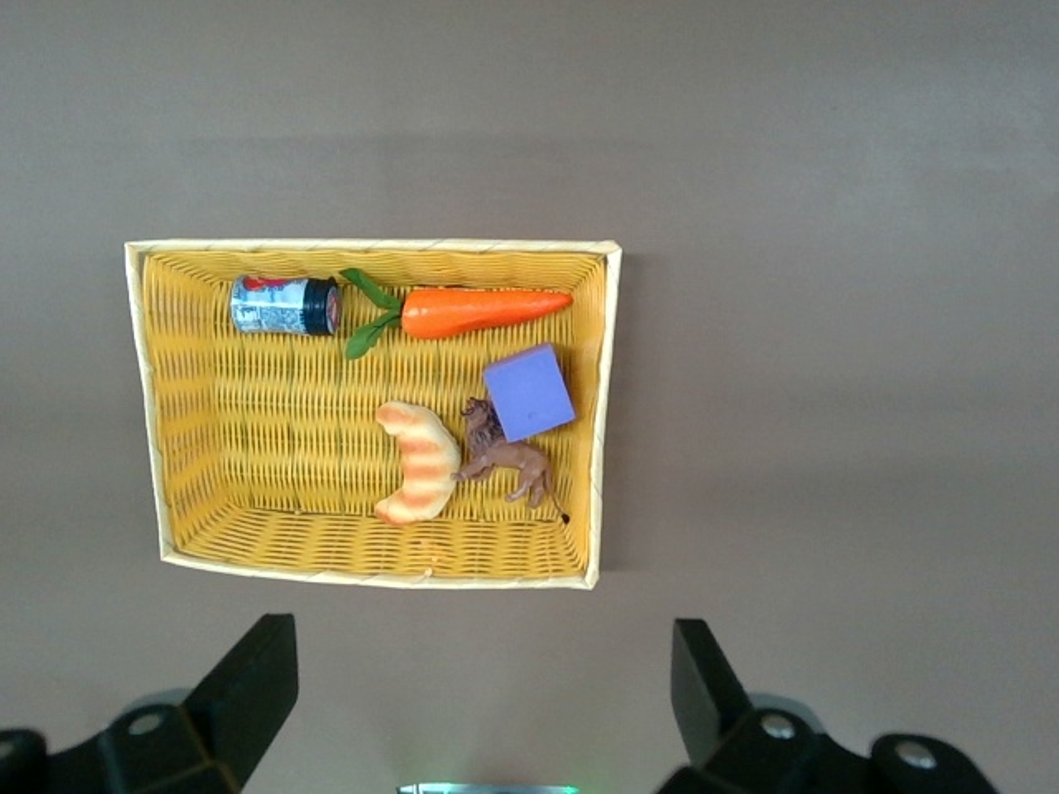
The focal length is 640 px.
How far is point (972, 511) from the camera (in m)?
0.57
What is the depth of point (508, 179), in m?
0.54
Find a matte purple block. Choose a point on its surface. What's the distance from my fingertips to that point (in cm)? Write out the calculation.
Where the fingertips would meet: pixel (491, 632), depth ≈ 16.4 cm
Matte purple block: pixel (527, 389), depth ≈ 51.7 cm
Ahead = object depth − fingertip depth = 51.7 − 16.4 = 35.3 cm
Right of the fingertips ≈ 0.5 cm
Down from the fingertips ≈ -6.8 cm
Distance = √(ahead² + right² + down²) = √(35.3² + 0.5² + (-6.8)²) = 36.0 cm
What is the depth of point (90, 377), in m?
0.59
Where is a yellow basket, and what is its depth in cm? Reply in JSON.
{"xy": [273, 459], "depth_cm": 60.2}
